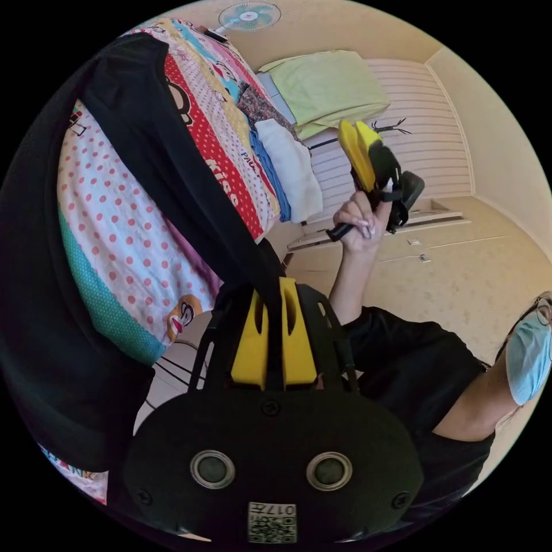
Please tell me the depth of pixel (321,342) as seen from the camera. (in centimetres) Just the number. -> 7.5
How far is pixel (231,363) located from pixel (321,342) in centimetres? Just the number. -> 4.3
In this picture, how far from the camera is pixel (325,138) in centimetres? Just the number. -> 140.5
